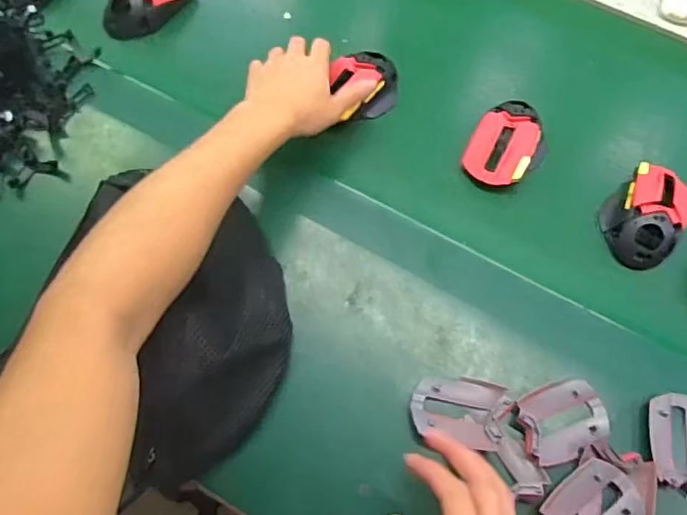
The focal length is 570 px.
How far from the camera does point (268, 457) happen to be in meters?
0.47

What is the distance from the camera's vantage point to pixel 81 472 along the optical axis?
0.27 meters

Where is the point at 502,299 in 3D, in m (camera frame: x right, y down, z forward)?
(0.156, 0.042, 0.556)

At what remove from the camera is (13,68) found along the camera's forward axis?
591 mm

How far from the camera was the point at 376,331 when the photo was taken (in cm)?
51.0

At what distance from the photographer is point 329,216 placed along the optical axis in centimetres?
54.4

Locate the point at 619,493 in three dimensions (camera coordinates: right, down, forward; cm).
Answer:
(22.2, 18.9, 45.1)

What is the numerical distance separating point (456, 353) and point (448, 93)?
0.31 metres

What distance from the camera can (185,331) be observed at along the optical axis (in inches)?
17.21

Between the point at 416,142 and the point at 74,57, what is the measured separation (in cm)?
38.2

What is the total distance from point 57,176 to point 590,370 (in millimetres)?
554

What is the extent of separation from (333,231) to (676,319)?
0.35m

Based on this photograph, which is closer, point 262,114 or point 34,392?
point 34,392

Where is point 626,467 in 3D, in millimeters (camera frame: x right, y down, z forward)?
(231, 172, 459)

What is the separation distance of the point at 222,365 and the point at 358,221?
18.8cm

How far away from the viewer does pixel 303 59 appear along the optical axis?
0.54 meters

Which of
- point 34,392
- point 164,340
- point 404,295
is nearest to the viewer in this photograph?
point 34,392

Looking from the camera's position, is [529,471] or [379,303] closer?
[529,471]

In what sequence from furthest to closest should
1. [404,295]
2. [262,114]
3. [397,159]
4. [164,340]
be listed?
[397,159] > [404,295] > [262,114] > [164,340]

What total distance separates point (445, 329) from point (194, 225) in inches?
9.55

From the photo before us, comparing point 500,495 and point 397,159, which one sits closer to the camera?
point 500,495

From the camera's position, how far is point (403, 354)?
502 millimetres

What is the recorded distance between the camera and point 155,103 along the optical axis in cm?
64.3
